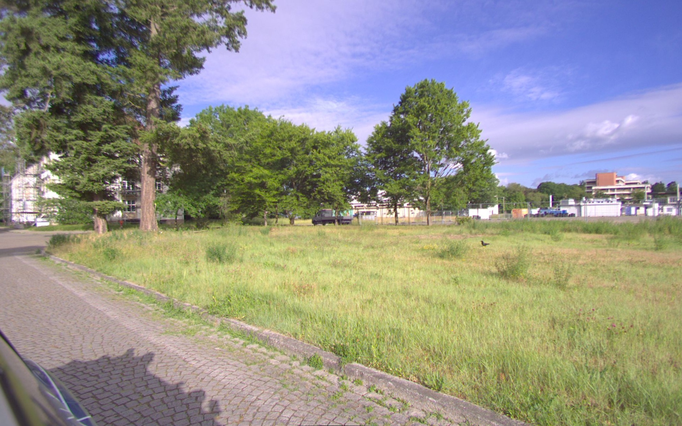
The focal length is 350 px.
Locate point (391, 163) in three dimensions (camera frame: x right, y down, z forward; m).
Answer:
(4.64, -3.94, 29.39)

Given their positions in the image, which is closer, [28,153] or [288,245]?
[288,245]

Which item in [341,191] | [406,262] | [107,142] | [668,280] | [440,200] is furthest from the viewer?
[341,191]

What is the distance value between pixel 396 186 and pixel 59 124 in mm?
22803

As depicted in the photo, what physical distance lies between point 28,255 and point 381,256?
16.3 metres

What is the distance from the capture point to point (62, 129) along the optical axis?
69.6 ft

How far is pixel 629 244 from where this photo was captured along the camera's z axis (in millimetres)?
14106

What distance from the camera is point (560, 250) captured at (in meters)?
11.9

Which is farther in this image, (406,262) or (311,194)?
(311,194)

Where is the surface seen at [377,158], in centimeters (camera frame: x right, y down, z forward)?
(373, -472, 3201)

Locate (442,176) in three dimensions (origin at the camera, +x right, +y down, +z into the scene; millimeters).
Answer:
(8960, -2905, 29736)

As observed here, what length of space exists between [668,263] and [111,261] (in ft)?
49.0

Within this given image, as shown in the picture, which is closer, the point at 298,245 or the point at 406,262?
the point at 406,262

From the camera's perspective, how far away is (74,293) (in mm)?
7512

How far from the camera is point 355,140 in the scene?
3509cm

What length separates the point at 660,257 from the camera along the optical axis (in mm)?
9841

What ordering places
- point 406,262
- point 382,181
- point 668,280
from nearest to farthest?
point 668,280, point 406,262, point 382,181

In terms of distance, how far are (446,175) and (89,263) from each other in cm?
2377

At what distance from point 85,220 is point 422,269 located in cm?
4920

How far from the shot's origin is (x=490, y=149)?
24.8 metres

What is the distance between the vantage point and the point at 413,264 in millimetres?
9787

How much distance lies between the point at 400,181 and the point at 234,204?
751 inches

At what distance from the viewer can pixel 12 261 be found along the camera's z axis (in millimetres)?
13928
